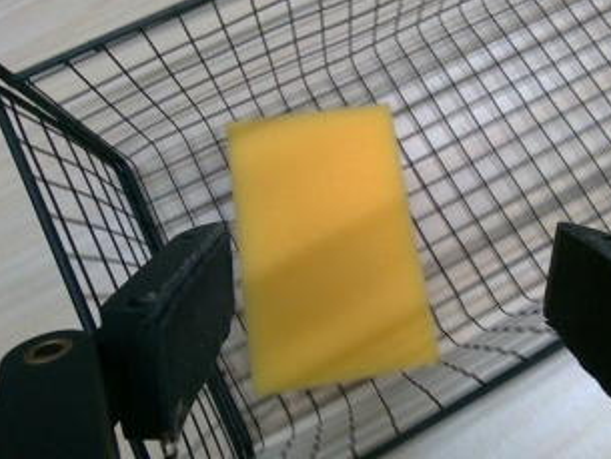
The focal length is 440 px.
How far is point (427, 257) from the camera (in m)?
0.201
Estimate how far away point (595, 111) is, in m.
0.217
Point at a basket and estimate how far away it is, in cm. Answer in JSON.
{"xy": [577, 91], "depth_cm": 21.9}
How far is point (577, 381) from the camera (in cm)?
19.2
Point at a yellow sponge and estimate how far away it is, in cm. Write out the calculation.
Pixel: (339, 317)
Endpoints: (306, 112), (347, 379)
Size in pixels = sqrt((347 - 306)^2 + (379 - 112)^2) = 270 px
Real size ≈ 10.6 cm
Distance from the camera = focal length * real size / size in pixels = 440 * 10.6 / 270 = 17.3 cm
